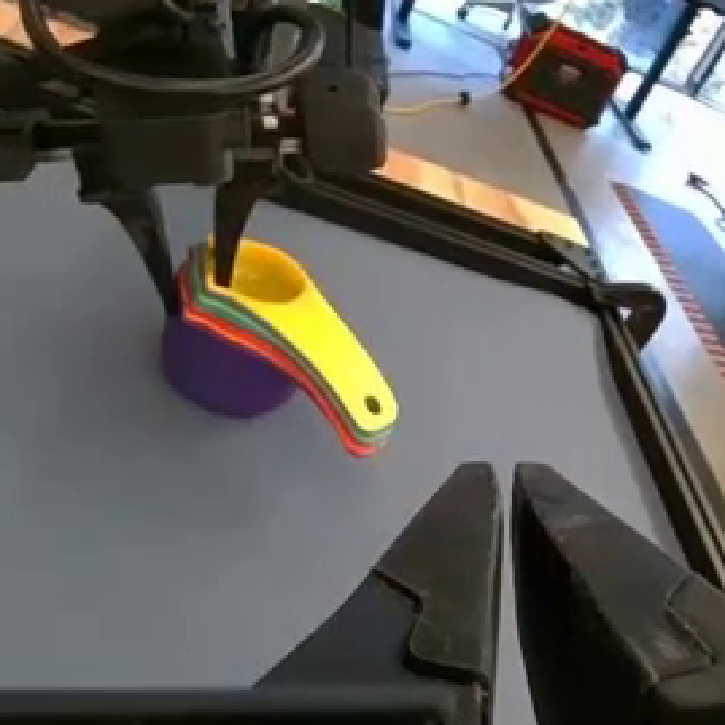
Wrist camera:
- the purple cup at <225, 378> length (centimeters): 6.6
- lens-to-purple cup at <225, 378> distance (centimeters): 45.0
